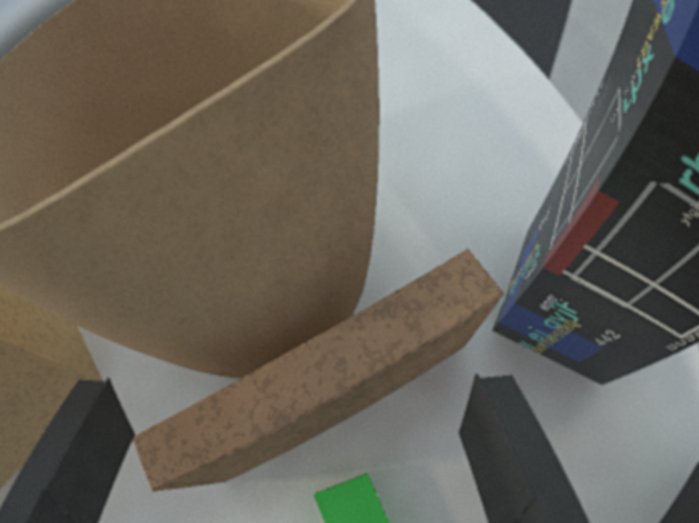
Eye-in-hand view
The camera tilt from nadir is 29 degrees.
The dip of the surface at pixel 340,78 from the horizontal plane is 90 degrees.
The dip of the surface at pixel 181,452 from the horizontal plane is 0 degrees.
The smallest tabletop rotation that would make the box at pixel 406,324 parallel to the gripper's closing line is 27 degrees.
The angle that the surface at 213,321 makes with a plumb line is 2 degrees.
